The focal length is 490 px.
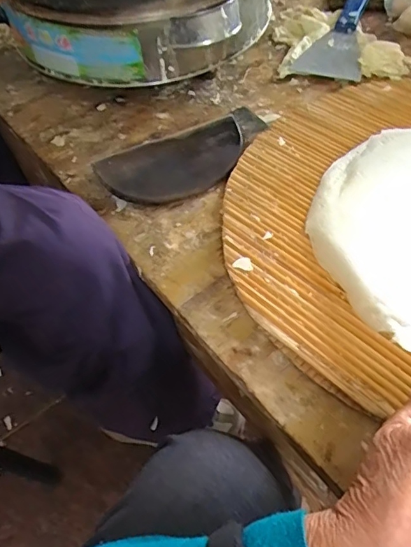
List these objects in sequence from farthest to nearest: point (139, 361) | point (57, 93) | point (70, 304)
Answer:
1. point (57, 93)
2. point (139, 361)
3. point (70, 304)

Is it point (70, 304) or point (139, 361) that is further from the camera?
point (139, 361)

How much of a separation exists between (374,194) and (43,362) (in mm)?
382

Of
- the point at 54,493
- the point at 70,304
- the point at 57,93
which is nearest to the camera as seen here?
the point at 70,304

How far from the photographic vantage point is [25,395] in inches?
38.65

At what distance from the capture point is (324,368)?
15.23 inches

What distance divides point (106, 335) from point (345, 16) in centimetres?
56.4

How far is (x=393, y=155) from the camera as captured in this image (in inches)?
20.19

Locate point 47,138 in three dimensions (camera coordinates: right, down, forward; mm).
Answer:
(-202, -173, 633)

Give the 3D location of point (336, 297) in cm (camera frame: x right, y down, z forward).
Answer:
(11.4, 2.0, 42.2)

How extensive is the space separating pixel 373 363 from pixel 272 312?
0.091 meters

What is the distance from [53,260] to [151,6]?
32.4 centimetres

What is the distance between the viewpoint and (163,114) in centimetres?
63.8

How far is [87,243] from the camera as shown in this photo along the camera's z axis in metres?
0.449

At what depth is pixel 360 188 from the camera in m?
0.484

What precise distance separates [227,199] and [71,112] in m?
0.293

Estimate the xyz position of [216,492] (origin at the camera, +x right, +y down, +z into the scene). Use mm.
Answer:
(8, 149, 340)

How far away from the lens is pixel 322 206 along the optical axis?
1.562ft

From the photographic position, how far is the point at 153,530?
0.335 meters

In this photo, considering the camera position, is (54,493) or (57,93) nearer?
(57,93)

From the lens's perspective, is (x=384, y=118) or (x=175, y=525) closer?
(x=175, y=525)

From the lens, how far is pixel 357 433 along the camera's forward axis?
1.194 feet

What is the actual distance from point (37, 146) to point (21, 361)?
0.265 m
